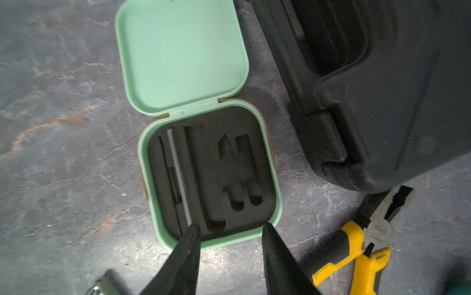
To line the gripper up with the open mint-green plastic case near <181, 51>, it should move 4.7 cm left and 9.1 cm up.
